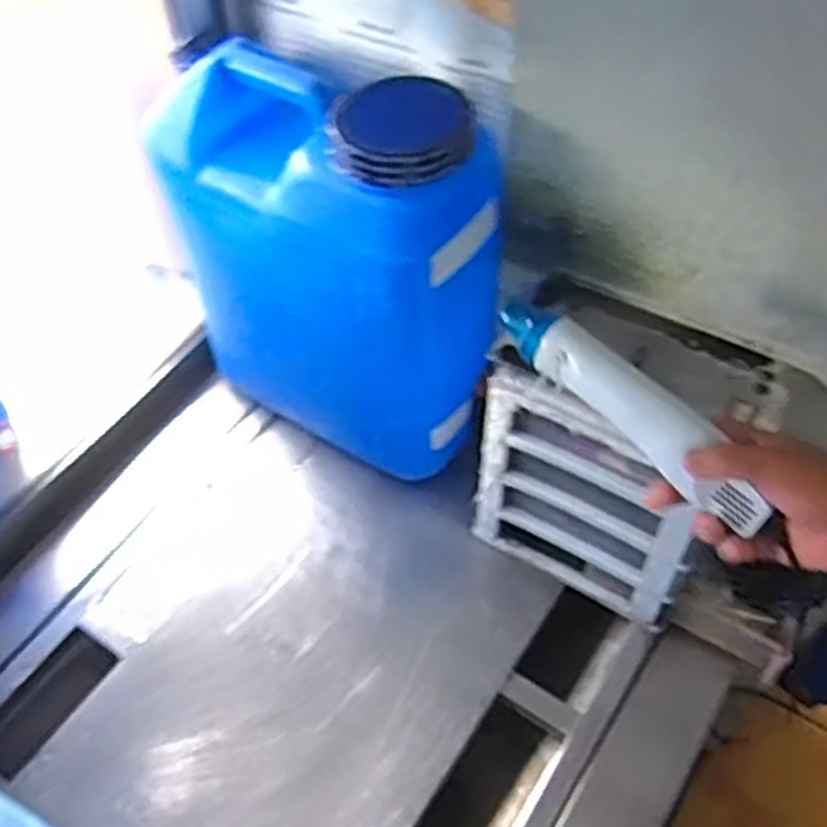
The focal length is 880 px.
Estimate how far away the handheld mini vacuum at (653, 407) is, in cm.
58.9
